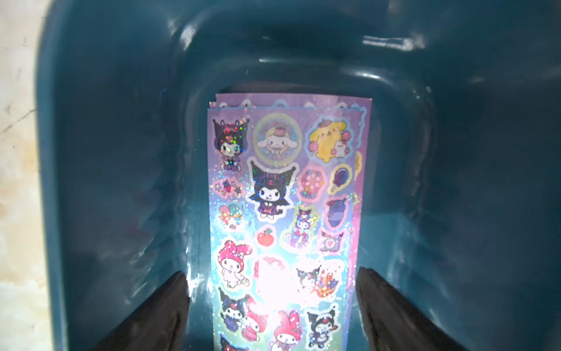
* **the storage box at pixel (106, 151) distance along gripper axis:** 0.2 inches
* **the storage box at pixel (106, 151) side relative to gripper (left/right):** Left
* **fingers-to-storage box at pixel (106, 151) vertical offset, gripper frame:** Up: 2.4 inches
